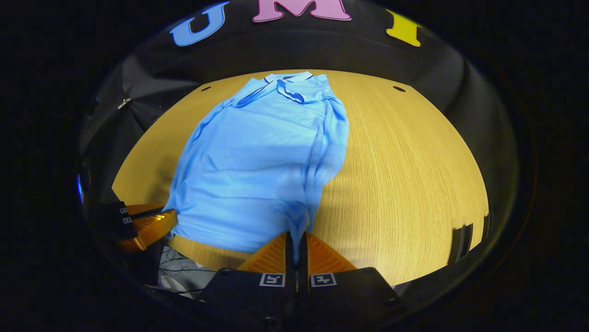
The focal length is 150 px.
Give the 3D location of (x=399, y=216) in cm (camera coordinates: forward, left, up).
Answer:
(13.3, -12.2, -6.2)

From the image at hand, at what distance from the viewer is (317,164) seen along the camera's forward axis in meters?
0.181

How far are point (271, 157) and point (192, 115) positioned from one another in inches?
13.61

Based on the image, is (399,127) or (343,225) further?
(399,127)

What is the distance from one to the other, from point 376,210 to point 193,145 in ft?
1.013

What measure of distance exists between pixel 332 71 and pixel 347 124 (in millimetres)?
451

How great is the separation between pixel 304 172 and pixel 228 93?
43.0 centimetres

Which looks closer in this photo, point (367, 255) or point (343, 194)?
point (367, 255)

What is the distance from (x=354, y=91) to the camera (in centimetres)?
32.5

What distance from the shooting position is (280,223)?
14.2 cm

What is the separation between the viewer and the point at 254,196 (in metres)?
0.162

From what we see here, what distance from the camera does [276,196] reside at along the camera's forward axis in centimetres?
16.0

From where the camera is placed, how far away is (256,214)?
0.489ft

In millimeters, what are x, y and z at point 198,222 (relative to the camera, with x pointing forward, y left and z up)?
(142, 119, -74)

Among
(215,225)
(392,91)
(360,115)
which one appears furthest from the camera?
(392,91)

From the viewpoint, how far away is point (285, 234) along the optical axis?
0.129 metres

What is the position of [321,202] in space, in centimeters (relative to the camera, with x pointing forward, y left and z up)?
(15.6, -2.9, -4.0)

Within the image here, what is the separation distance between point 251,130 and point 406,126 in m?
0.303

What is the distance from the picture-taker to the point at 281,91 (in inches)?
12.50

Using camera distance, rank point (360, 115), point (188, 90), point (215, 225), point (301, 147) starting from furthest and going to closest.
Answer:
point (188, 90), point (360, 115), point (301, 147), point (215, 225)

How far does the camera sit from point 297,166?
7.12 inches

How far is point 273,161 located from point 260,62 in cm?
60.4

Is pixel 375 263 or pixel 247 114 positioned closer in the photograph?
pixel 375 263
